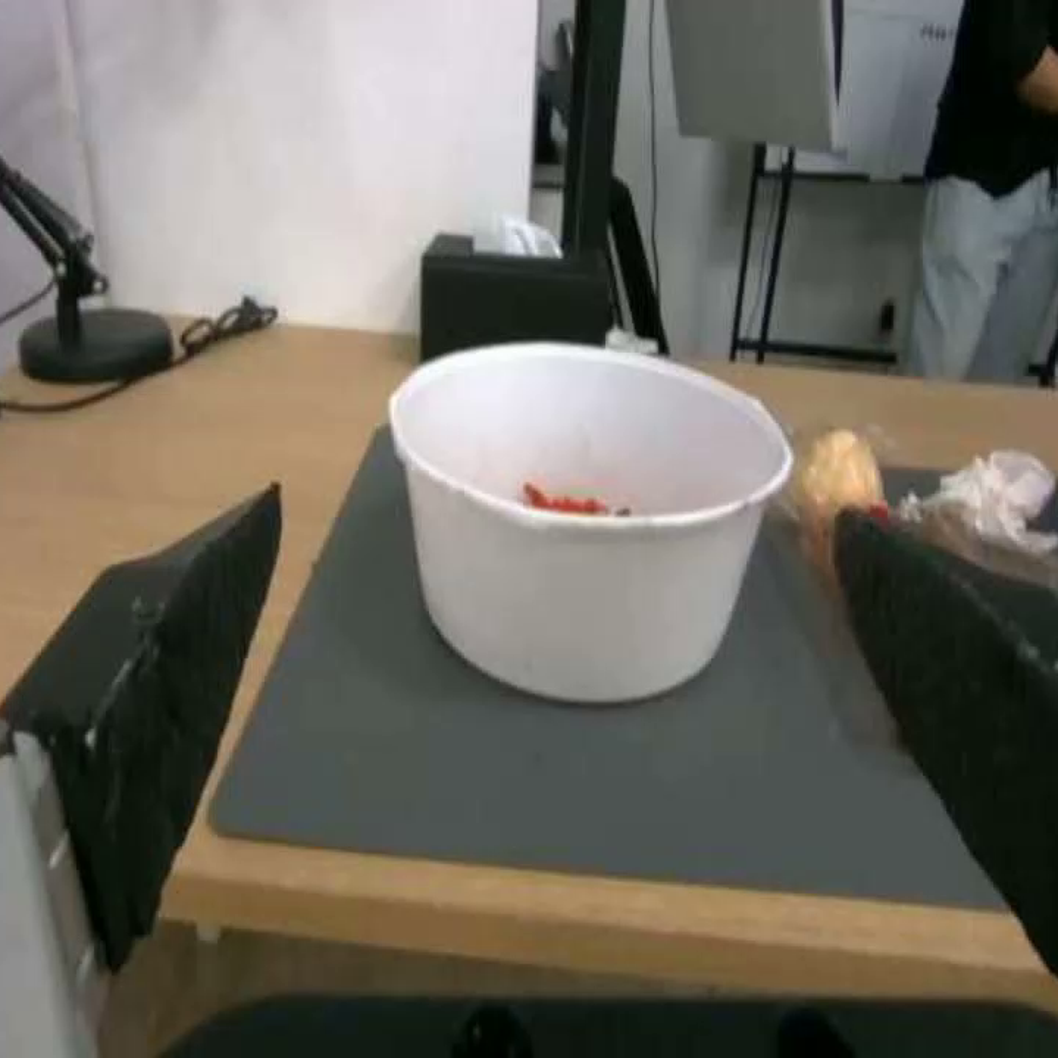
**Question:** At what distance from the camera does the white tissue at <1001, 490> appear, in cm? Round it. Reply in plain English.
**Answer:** The white tissue at <1001, 490> lies at roughly 54 centimeters from the camera.

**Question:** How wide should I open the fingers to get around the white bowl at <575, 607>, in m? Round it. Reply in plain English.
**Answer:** The span of the white bowl at <575, 607> from edge to edge is 0.19 meters.

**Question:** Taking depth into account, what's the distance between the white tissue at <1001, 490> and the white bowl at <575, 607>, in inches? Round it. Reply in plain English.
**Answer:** The distance of the white tissue at <1001, 490> from the white bowl at <575, 607> is about 16 inches.

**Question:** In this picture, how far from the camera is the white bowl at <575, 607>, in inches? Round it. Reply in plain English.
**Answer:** From the viewpoint of this photo, the white bowl at <575, 607> is 14 inches away.

